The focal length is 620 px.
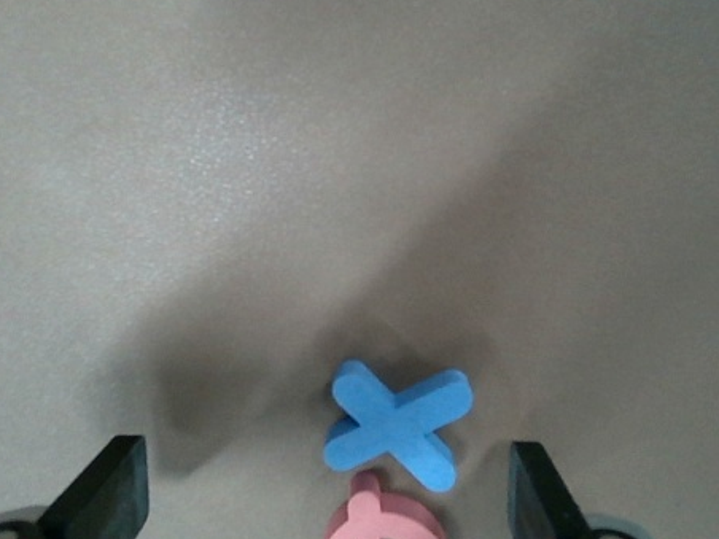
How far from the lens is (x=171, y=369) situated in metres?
0.151

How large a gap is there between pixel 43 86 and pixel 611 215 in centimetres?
12.6

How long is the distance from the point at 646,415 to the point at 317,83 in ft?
0.354

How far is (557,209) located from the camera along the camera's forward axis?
13.3 cm

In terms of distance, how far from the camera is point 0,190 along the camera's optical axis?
14.0cm

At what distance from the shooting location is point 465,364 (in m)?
0.145

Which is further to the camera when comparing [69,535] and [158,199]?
[158,199]

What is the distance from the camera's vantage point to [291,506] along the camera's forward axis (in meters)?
0.160

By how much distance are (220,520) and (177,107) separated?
0.343 feet

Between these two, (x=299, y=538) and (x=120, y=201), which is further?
(x=299, y=538)

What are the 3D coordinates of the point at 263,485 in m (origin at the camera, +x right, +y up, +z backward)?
(-0.024, -0.054, -0.159)

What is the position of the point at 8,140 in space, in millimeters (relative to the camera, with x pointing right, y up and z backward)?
(-78, 29, -136)

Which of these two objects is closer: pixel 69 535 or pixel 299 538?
pixel 69 535

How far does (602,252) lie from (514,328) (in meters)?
0.026

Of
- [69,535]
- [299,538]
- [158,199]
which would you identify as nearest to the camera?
[69,535]

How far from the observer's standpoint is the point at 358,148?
13.2 cm

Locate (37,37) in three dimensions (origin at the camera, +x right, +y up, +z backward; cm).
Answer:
(-6.9, 5.0, -12.9)

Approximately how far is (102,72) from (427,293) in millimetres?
86

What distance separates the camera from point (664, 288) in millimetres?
136

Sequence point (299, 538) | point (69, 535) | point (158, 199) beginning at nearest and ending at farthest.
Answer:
1. point (69, 535)
2. point (158, 199)
3. point (299, 538)

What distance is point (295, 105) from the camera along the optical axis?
130mm

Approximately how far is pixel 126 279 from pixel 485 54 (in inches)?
3.73

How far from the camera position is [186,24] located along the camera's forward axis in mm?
126
